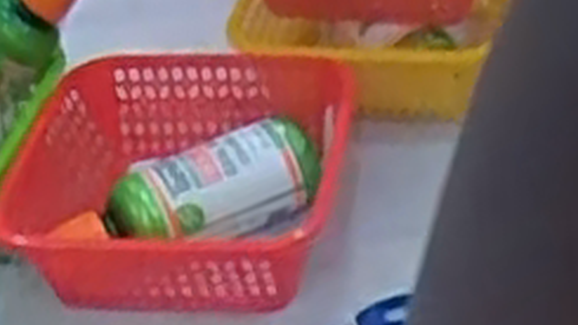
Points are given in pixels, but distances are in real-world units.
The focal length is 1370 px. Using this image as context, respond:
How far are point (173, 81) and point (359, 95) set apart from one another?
14.4 cm

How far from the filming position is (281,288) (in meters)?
0.91

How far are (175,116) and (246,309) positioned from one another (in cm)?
21.1

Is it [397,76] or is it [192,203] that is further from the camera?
[397,76]

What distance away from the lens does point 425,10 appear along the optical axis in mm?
1096

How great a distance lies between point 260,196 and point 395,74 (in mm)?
156

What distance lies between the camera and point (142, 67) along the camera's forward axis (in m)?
1.05

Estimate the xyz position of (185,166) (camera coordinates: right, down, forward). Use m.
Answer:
(-0.072, 0.002, 0.960)

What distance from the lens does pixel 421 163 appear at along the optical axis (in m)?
1.02

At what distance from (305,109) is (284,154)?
0.09m

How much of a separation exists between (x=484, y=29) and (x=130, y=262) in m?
0.39

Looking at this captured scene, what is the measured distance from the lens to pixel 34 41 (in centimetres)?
103.7

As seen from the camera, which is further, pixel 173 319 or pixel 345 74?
pixel 345 74

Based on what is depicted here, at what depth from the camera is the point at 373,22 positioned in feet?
3.65

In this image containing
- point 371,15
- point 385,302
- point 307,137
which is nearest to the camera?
point 385,302

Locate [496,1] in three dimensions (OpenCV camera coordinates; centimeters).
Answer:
(17.4, -13.5, 113.4)

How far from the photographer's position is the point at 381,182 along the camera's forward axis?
1016 millimetres

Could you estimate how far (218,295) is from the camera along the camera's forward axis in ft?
2.98

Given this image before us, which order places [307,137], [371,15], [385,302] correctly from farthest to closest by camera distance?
[371,15], [307,137], [385,302]

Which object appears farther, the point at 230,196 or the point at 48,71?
the point at 48,71

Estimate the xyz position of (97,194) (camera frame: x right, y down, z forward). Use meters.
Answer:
(-0.144, 0.024, 1.046)

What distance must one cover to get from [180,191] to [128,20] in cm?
35.1

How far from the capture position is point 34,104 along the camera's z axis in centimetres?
104.1
